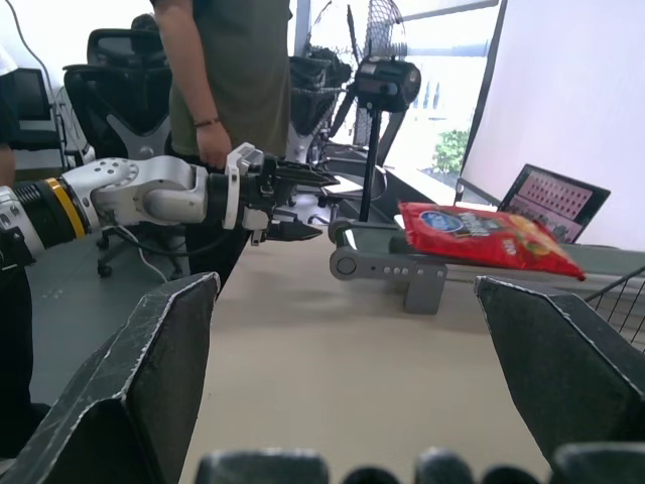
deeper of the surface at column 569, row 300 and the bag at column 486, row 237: bag at column 486, row 237
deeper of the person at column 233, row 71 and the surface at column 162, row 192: person at column 233, row 71
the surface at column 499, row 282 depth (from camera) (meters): 0.095
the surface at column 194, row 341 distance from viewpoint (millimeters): 83
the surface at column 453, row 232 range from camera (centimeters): 44.6
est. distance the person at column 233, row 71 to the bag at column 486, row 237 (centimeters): 74.6
